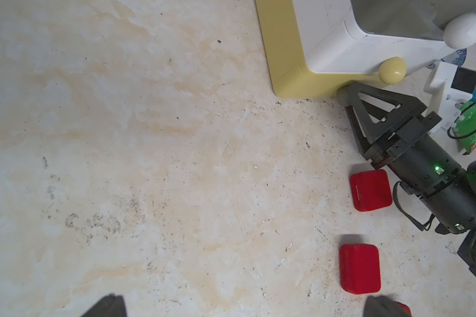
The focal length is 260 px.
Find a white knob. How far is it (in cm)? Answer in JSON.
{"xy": [463, 30], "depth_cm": 23.3}
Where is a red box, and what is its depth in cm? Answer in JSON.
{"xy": [357, 255], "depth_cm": 35.6}
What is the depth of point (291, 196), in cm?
35.7
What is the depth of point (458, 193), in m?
0.281
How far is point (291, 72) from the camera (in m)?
0.311
